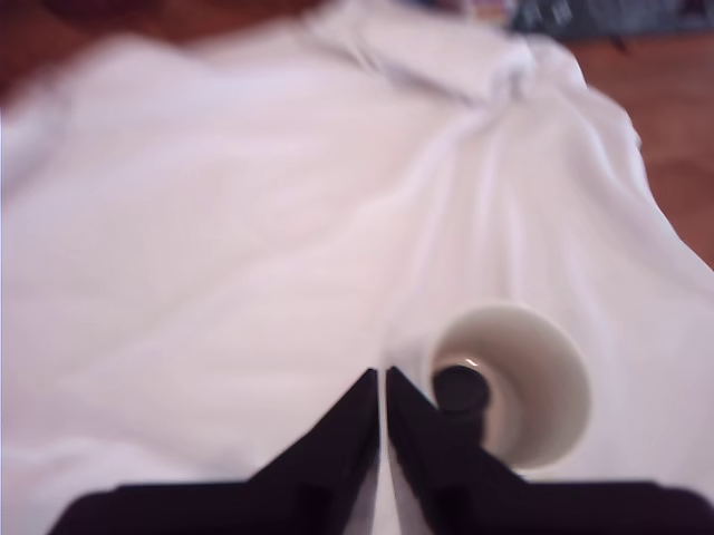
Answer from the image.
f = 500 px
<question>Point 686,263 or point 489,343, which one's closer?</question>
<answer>point 489,343</answer>
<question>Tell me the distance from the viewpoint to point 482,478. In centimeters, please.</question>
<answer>approximately 7.8 centimeters</answer>
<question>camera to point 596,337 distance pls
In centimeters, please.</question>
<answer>approximately 36.6 centimeters</answer>
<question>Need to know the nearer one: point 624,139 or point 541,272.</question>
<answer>point 541,272</answer>
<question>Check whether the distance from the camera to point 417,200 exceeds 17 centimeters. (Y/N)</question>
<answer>Y</answer>
